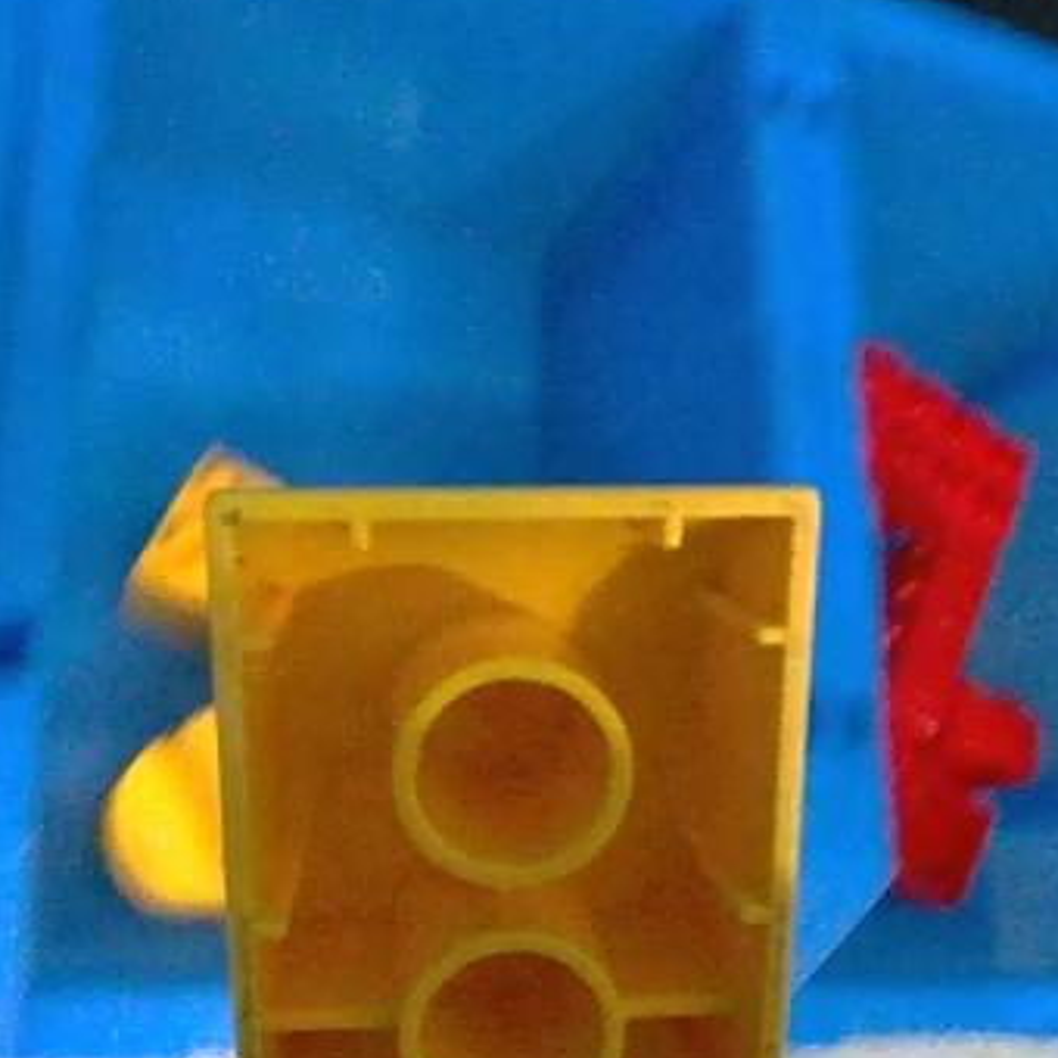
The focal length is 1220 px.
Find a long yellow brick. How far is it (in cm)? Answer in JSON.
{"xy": [508, 888], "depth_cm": 7.3}
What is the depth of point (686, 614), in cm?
7.6
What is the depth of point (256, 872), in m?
0.066
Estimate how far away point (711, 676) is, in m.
0.075
